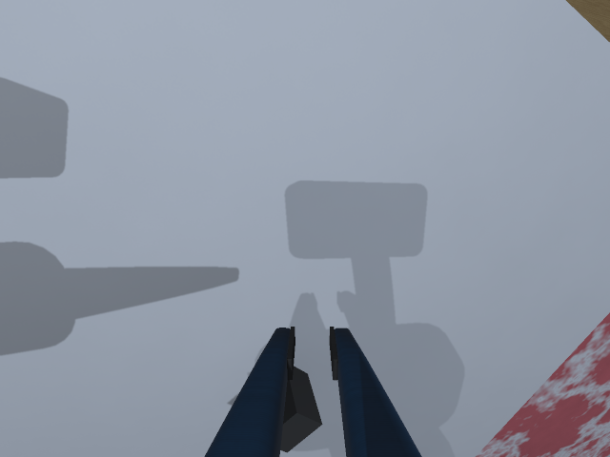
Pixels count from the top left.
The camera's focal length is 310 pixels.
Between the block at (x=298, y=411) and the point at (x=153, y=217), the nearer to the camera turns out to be the point at (x=153, y=217).
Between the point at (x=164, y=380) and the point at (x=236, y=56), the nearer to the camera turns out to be the point at (x=236, y=56).
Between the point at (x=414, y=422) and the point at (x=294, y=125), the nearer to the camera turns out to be the point at (x=294, y=125).
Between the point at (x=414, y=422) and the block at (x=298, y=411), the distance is 6 inches.
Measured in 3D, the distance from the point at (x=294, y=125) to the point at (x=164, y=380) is 7 inches.
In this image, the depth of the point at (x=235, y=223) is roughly 6 inches.
